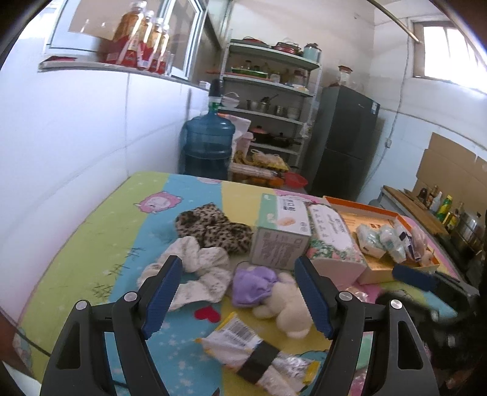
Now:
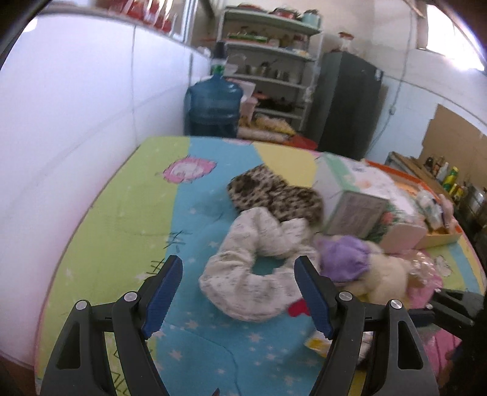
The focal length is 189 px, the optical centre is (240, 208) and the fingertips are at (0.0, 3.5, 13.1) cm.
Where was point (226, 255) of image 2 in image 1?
[157, 265]
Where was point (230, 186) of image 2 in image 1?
[177, 219]
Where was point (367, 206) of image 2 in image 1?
[286, 242]
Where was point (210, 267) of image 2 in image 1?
[144, 272]
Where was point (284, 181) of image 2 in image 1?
[226, 217]
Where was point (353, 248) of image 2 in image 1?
[260, 276]
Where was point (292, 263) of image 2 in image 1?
[202, 279]
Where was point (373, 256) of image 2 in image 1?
[279, 284]
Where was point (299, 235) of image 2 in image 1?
[209, 259]
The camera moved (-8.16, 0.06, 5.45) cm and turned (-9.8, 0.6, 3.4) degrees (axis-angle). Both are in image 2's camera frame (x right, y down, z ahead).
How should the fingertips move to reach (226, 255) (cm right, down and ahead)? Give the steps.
Match in image 1: (157, 265)
Lens distortion: too large to triangulate
Estimated depth: about 14.1 cm
Right of the camera = (x - centre x) * depth / focal length = (226 - 240) * 14.1 / 189 = -1.0 cm
Down from the camera = (y - centre y) * depth / focal length = (255 - 208) * 14.1 / 189 = 3.5 cm
From the fingertips = (right, down, depth) - fingertips = (-1.0, 3.5, 14.1) - (0.0, 3.5, 13.1) = (-1.0, 0.0, 1.0) cm
Would the fingertips close on that exact spot? maybe
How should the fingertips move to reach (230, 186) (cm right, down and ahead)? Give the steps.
Match in image 1: (177, 219)
Lens distortion: small
Without the rotation = (177, 219) rotated by (9.8, -0.6, -3.4) degrees = (174, 190)
Disparity in x = 174 - 230 = -56 px
Pixels from centre = 174 - 240 = -66 px
Depth = (focal length * move right - pixels from centre * move ahead) / disparity = (189 * (-8.16) - (-66) * 5.45) / (-56) = (-1542.24 - (-359.7)) / (-56) = -1182.54 / (-56) = 21.1 cm
Right of the camera = (x - centre x) * depth / focal length = (230 - 240) * 21.1 / 189 = -1.1 cm
Down from the camera = (y - centre y) * depth / focal length = (186 - 208) * 21.1 / 189 = -2.5 cm
From the fingertips = (right, down, depth) - fingertips = (-1.1, -2.5, 21.1) - (0.0, 3.5, 13.1) = (-1.1, -6.0, 8.0) cm
Would the fingertips close on that exact spot? no
